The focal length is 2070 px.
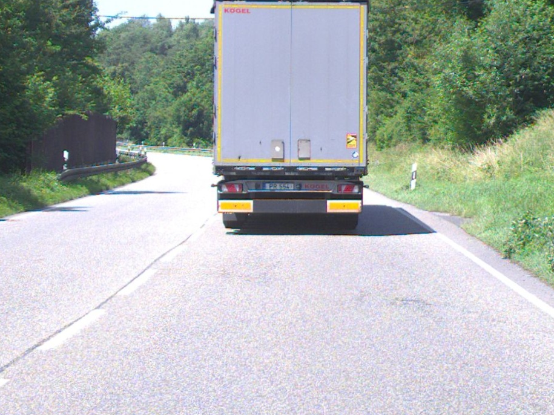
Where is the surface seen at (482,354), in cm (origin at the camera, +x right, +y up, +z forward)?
(151, -107, 1519)

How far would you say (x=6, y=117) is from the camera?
66.6 m

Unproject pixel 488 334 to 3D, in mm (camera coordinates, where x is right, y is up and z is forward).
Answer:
(1713, -1026, 16773)

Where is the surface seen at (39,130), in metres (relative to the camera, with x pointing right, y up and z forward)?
(-7.85, 2.50, 68.73)

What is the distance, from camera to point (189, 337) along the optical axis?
16.6 meters

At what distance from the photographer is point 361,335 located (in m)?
16.7

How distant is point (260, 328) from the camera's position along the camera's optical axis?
1741 cm

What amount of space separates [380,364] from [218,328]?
3.11 m

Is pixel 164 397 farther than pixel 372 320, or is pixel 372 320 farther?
pixel 372 320

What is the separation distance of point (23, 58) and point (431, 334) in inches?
2076

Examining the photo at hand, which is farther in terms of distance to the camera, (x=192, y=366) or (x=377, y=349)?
(x=377, y=349)

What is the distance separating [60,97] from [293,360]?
191 ft

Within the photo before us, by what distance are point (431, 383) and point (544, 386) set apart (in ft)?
2.36

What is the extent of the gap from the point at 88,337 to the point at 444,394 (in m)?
4.60

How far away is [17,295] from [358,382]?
323 inches

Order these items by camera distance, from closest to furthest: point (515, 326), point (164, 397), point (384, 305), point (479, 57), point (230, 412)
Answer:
1. point (230, 412)
2. point (164, 397)
3. point (515, 326)
4. point (384, 305)
5. point (479, 57)

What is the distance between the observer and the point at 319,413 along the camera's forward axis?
11.8 metres

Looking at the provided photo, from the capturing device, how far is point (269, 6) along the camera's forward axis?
1310 inches

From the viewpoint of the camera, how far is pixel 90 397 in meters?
12.6

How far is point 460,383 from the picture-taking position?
1321cm

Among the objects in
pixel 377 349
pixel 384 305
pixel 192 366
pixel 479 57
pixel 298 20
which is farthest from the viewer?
pixel 479 57

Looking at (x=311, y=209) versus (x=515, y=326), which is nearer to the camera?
(x=515, y=326)

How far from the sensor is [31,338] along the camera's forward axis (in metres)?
16.5
